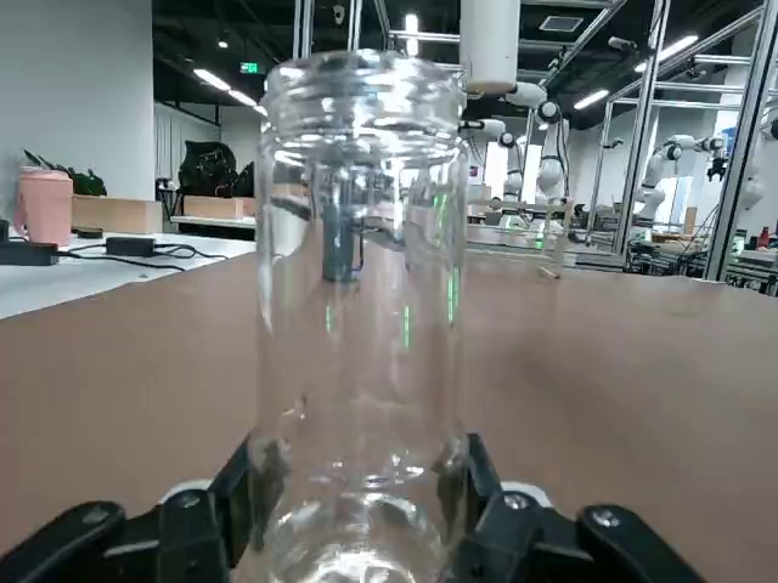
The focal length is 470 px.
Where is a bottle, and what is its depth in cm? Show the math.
Pixel: (358, 448)
Edges: (259, 314), (457, 321)
Span in the image = √((457 - 259)² + (321 - 314)²) = 198 px
Physical span ≈ 4.5 cm
Distance from the camera = focal length × physical span / span in the image = 470 × 4.5 / 198 = 10.7 cm
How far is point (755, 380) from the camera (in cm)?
44.5
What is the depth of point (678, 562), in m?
0.085
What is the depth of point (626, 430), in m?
0.318
